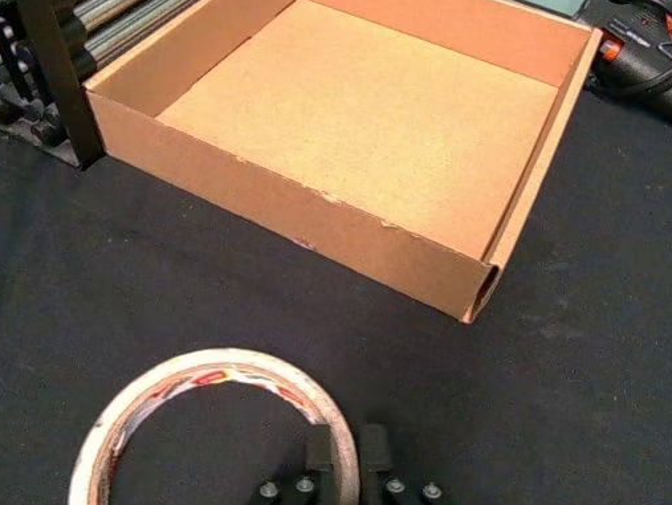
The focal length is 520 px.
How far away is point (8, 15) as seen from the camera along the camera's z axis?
20.0 centimetres

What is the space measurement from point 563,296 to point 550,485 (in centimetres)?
8.6

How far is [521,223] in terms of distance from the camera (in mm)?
204

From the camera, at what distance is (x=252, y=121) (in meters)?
0.289

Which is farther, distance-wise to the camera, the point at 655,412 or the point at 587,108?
the point at 587,108

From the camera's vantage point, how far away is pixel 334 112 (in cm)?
29.9

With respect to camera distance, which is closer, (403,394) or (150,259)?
(403,394)

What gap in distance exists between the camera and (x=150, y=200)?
25.0cm

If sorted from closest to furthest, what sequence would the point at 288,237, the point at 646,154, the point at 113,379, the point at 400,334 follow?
the point at 113,379 < the point at 400,334 < the point at 288,237 < the point at 646,154

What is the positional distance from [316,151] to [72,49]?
12.0 centimetres

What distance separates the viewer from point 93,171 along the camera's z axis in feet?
0.851

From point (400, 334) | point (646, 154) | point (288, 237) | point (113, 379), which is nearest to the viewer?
point (113, 379)

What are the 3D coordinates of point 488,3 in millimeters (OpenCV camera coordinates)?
(91, -149, 321)

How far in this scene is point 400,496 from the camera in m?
0.147

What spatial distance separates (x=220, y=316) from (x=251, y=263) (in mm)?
30

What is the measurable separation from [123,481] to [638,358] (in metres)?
0.205

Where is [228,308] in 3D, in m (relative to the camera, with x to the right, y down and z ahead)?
(-0.045, 0.023, 0.216)

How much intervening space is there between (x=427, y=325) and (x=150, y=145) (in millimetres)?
150

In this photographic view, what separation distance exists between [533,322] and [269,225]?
12.4cm

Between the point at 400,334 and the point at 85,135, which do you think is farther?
the point at 85,135

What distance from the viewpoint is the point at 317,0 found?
0.375 m

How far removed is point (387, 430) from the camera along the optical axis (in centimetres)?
18.9

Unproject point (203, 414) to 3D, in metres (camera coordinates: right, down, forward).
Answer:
(-0.049, 0.059, 0.187)
